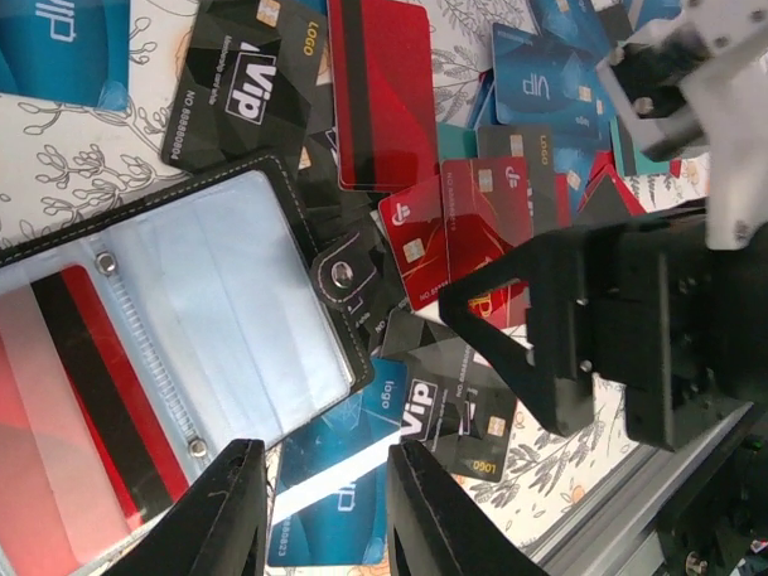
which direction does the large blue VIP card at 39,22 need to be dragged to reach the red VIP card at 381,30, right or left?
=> right
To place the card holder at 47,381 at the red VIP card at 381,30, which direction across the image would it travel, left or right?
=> right
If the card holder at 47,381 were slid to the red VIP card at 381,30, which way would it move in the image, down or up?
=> up
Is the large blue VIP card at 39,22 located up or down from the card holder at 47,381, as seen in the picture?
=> up
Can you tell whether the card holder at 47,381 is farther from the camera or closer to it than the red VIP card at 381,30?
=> closer
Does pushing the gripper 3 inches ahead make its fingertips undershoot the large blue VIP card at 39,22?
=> yes
